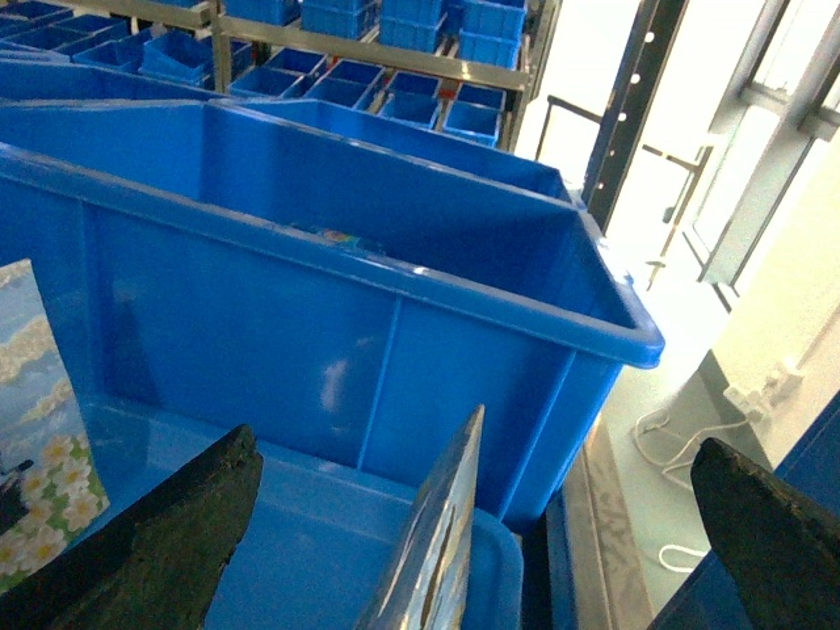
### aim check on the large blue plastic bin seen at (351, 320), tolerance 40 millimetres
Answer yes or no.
No.

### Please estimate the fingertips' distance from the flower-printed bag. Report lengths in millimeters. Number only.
278

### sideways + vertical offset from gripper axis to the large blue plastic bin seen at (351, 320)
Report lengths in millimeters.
55 to the left and 72 down

